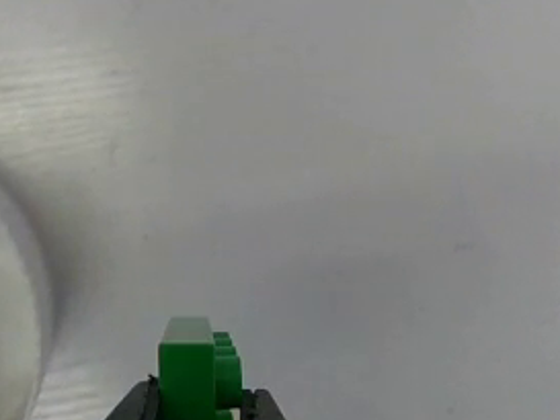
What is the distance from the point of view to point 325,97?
1.173ft

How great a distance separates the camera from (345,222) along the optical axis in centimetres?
36.2

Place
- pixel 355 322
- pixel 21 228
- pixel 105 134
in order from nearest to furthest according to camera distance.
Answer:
pixel 21 228
pixel 105 134
pixel 355 322

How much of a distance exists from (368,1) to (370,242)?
104mm

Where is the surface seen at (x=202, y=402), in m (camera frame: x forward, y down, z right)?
(0.140, 0.034, -0.014)

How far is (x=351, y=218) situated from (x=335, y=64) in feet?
0.219

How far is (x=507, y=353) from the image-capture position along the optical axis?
379 mm

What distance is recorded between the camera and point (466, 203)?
372 millimetres

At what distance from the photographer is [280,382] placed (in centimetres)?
35.9

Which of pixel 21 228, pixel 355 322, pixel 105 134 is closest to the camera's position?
pixel 21 228

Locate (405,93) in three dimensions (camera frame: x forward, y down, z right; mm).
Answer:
(364, -50, 54)

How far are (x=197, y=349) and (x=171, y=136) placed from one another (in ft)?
0.702

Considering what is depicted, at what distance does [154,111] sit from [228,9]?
5.3 cm

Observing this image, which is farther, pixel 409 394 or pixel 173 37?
pixel 409 394

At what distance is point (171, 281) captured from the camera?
348 millimetres

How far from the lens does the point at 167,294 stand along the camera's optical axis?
348 mm

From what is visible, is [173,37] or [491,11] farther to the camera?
[491,11]

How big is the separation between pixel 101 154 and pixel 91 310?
0.220ft

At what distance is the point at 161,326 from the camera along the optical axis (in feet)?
1.143

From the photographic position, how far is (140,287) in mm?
346

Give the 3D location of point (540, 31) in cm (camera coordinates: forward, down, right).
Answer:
(37.5, -7.8, 11.5)

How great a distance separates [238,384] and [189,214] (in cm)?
20.7
